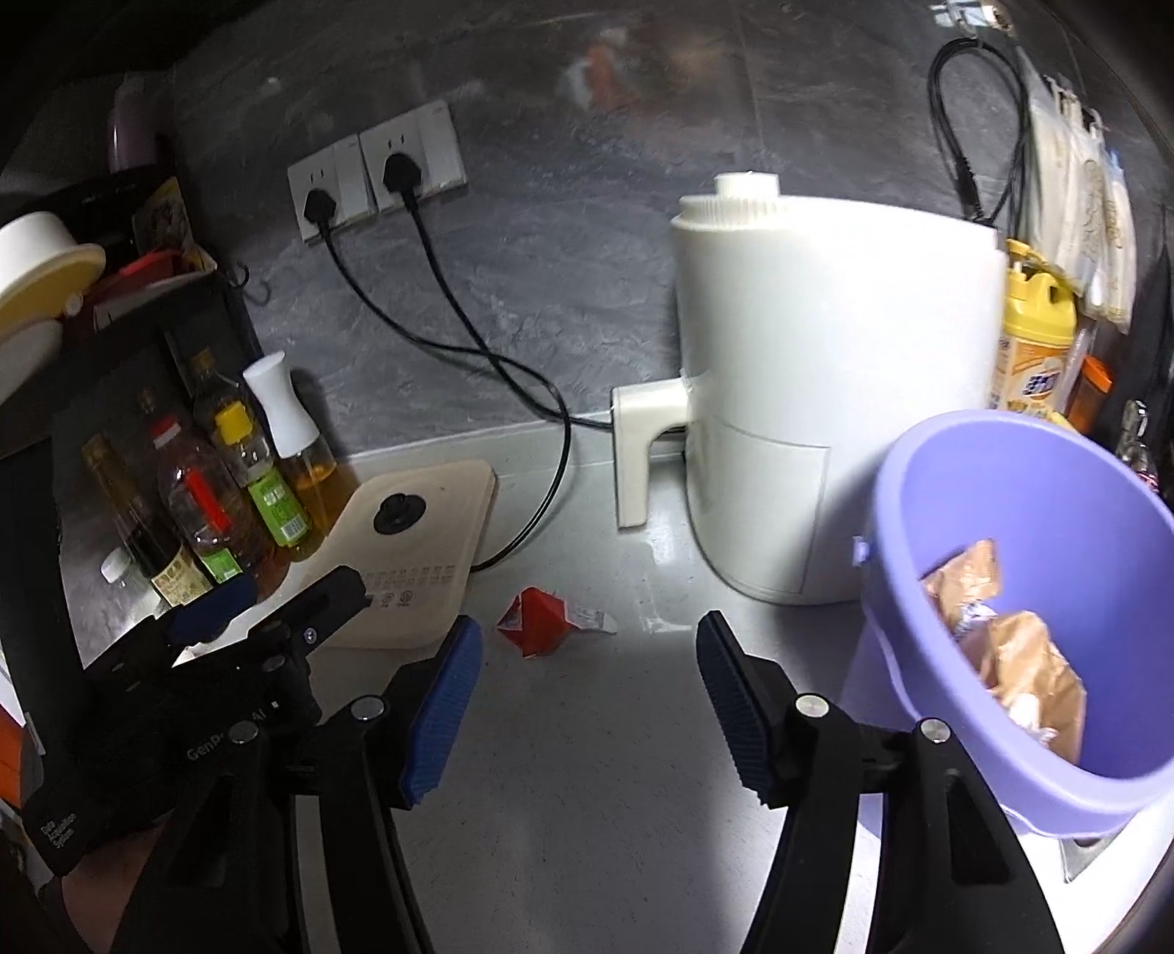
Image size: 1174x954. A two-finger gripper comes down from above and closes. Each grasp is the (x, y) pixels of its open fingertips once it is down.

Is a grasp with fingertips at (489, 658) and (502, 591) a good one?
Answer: No

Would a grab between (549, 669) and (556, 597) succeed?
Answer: Yes

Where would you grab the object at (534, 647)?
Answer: [[550, 674], [562, 594]]

